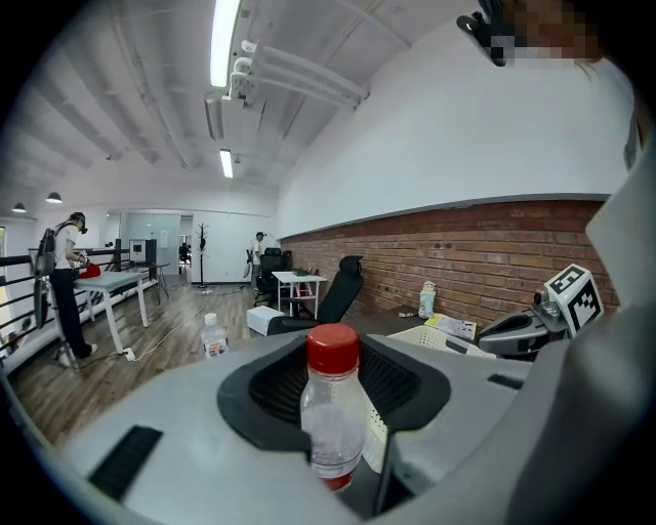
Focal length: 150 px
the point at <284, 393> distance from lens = 0.064 meters
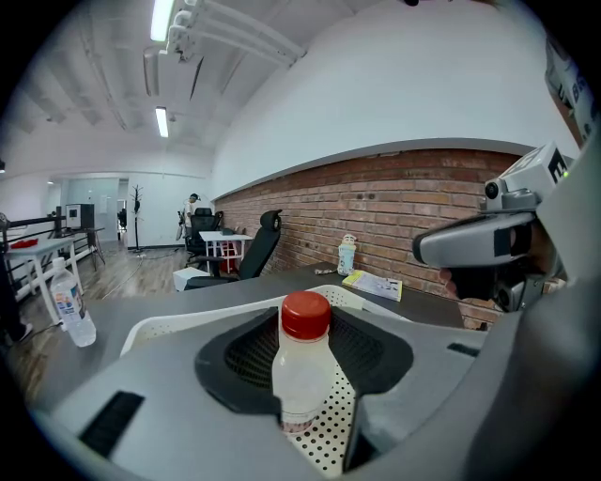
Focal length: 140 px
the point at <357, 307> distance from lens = 0.250 meters
